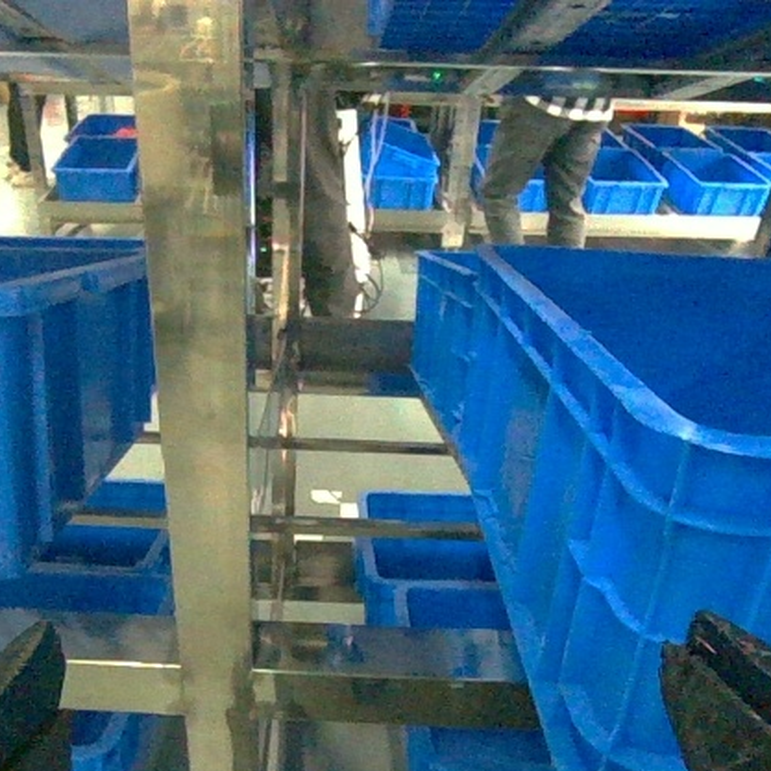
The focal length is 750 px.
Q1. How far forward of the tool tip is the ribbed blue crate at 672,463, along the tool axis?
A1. About 133 millimetres

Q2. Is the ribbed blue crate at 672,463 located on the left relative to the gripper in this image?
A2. No

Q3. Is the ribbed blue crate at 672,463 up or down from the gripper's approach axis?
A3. Down

